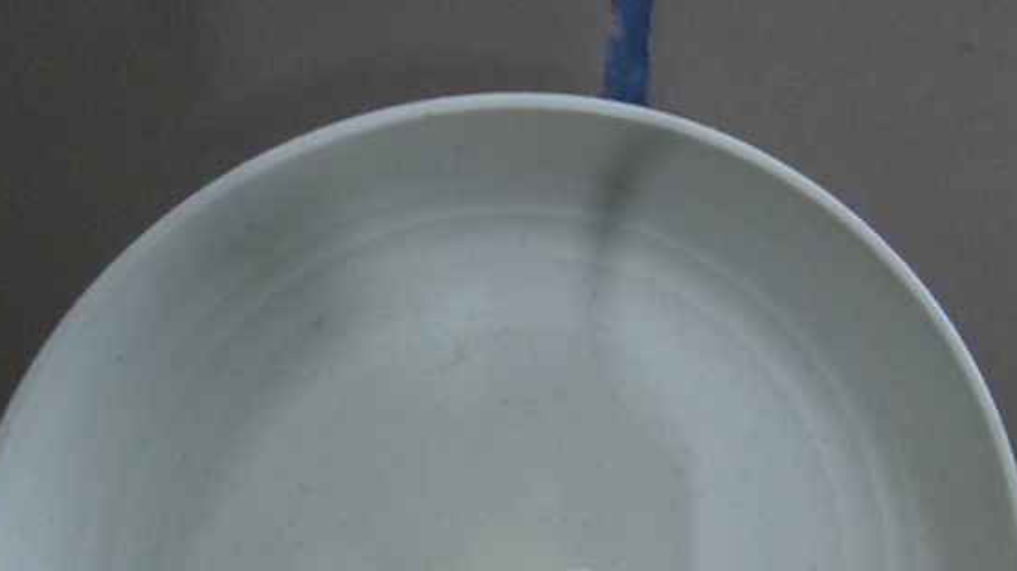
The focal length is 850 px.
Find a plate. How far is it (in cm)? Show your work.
Position in the image: (474, 340)
Edges: (0, 428), (1001, 428)
Size in pixels = 1001 - 0 = 1001 px
Actual size ≈ 20.5 cm
Depth = focal length * actual size / size in pixels = 850 * 20.5 / 1001 = 17.4 cm
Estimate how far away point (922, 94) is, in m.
0.200
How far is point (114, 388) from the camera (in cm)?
17.2
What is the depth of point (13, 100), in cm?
17.9
